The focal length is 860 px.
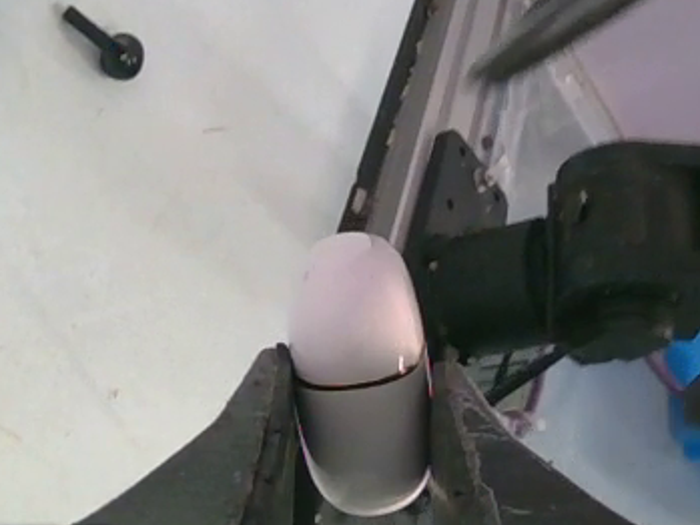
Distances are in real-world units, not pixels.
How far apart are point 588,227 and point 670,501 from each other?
394 millimetres

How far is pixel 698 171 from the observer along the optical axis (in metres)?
0.351

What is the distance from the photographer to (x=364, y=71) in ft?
1.474

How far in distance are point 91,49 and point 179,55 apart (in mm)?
43

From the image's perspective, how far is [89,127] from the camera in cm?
30.4

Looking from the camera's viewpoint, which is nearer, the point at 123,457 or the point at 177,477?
the point at 177,477

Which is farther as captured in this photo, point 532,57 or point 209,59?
point 209,59

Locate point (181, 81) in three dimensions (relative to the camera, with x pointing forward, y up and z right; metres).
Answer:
(0.343, 0.071, -0.066)

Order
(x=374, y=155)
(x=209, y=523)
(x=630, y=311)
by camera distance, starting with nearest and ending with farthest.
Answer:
1. (x=209, y=523)
2. (x=630, y=311)
3. (x=374, y=155)

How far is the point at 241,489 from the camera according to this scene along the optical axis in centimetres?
8.9

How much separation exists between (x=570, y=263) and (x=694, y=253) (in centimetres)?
4.9

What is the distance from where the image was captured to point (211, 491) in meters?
0.088

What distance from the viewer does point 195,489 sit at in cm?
8.9

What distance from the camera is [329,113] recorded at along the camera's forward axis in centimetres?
41.8

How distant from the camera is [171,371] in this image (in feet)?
1.016

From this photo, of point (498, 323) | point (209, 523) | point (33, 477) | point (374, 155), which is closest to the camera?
point (209, 523)

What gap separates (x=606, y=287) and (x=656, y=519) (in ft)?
1.192

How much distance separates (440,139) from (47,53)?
0.785ft

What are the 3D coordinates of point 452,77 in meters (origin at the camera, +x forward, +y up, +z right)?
(0.517, 0.111, 0.062)

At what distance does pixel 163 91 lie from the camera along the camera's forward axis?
1.097 feet

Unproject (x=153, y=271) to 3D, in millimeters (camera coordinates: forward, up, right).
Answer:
(313, -3, -70)

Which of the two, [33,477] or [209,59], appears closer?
[33,477]

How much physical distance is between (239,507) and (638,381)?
0.622 meters
